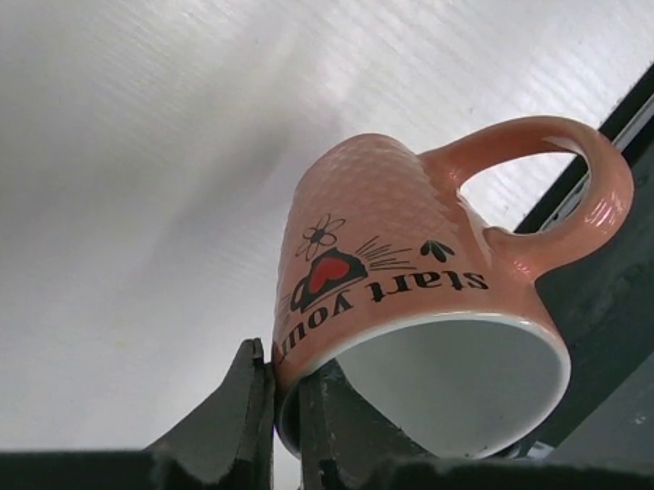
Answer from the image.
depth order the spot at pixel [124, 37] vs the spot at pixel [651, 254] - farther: The spot at pixel [651, 254]
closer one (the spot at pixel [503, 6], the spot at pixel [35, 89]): The spot at pixel [35, 89]
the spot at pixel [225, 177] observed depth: 22 centimetres
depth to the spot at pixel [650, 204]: 30 centimetres
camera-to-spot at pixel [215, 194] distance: 22 centimetres
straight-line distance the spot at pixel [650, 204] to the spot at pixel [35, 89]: 30 centimetres
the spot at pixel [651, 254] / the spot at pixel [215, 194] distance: 25 centimetres
